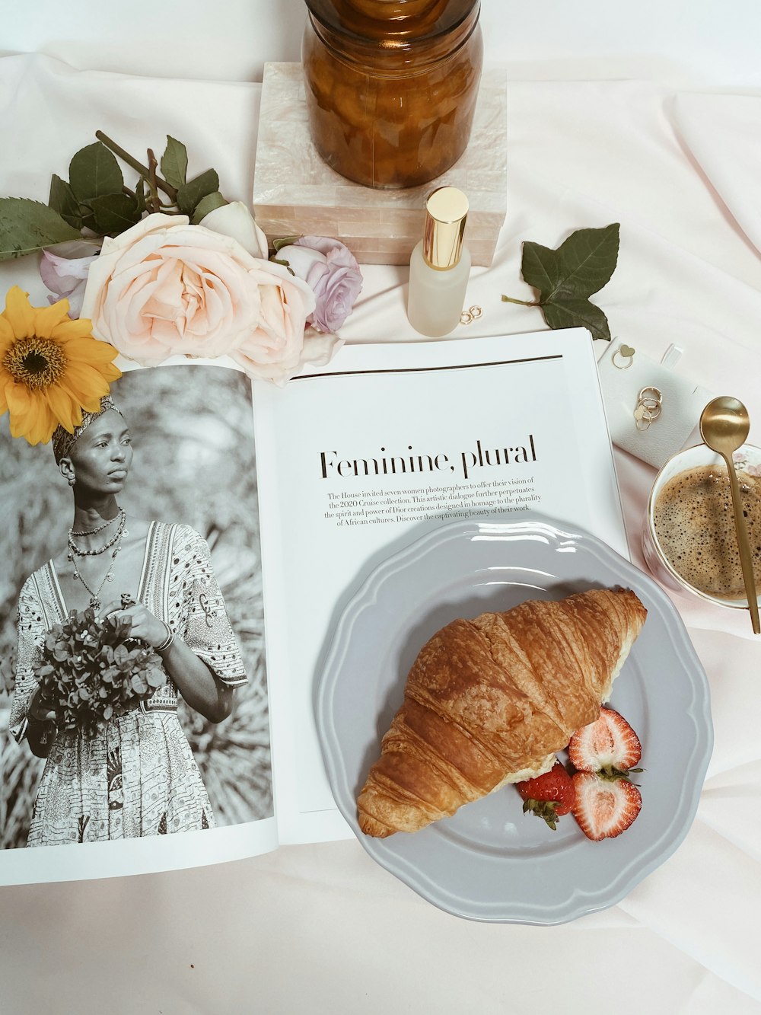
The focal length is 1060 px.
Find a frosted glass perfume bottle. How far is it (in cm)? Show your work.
Pixel: (440, 265)
Edge pixels: (431, 337), (450, 186)
Apparent size = √((450 - 431)² + (337 - 186)²) = 152 px
True size ≈ 8.4 cm
Distance from the camera = focal length × true size / apparent size = 1060 × 8.4 / 152 = 58.6 cm
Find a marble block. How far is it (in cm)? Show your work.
Pixel: (367, 207)
Edge pixels: (255, 167), (504, 193)
Apparent size = √((504 - 255)² + (193 - 167)²) = 250 px
True size ≈ 14.4 cm
Distance from the camera = focal length × true size / apparent size = 1060 × 14.4 / 250 = 61.1 cm
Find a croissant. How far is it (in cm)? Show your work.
Pixel: (495, 704)
Edge pixels: (359, 816), (633, 593)
Apparent size = √((633 - 359)² + (816 - 593)²) = 353 px
True size ≈ 18.1 cm
Distance from the camera = focal length × true size / apparent size = 1060 × 18.1 / 353 = 54.4 cm
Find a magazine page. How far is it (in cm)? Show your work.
Pixel: (405, 487)
Edge pixels: (275, 800), (571, 329)
Apparent size = √((571 - 275)² + (800 - 329)²) = 556 px
True size ≈ 32.2 cm
Distance from the camera = focal length × true size / apparent size = 1060 × 32.2 / 556 = 61.4 cm
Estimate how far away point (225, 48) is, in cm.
67.8
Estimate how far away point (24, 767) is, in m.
0.558
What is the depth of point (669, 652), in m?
0.580
